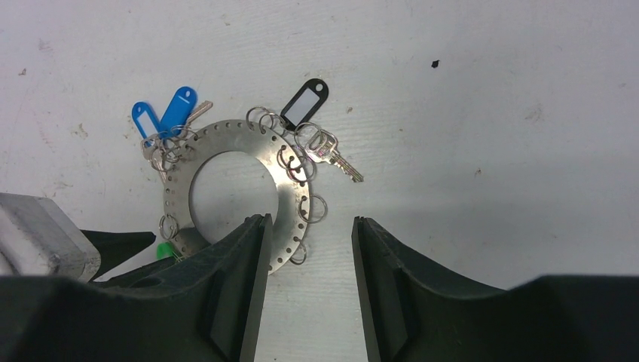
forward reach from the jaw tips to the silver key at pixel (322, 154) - 4.1 inches.
